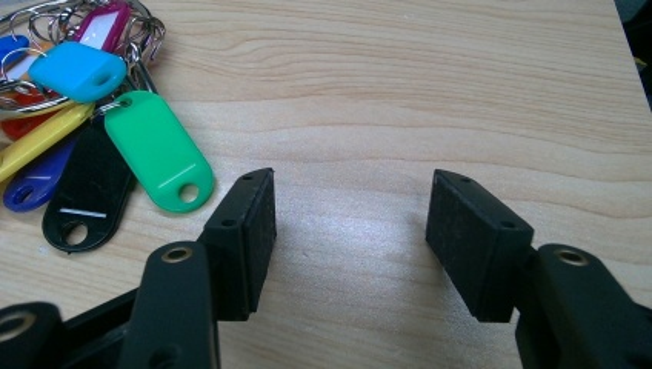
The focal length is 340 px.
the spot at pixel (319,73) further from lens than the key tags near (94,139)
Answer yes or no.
yes

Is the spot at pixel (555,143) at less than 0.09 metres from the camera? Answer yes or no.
no

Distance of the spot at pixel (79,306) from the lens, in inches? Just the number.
3.8

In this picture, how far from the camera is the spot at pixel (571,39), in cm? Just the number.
15.9

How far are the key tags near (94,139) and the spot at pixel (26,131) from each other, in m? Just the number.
0.033

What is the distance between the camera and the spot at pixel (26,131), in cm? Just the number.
12.2

